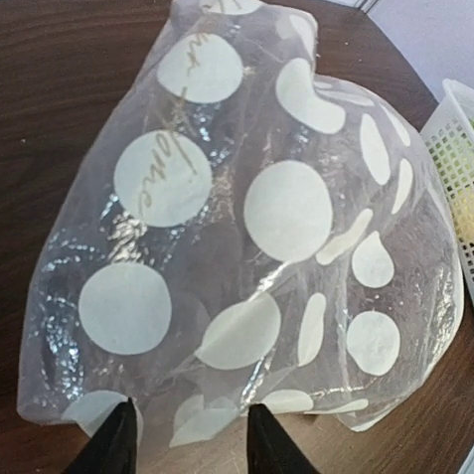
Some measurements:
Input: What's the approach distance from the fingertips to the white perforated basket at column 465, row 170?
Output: 23.4 cm
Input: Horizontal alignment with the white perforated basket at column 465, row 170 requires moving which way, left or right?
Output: Right
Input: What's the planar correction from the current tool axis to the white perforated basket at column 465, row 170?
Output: Right 31.2 cm; up 4.8 cm
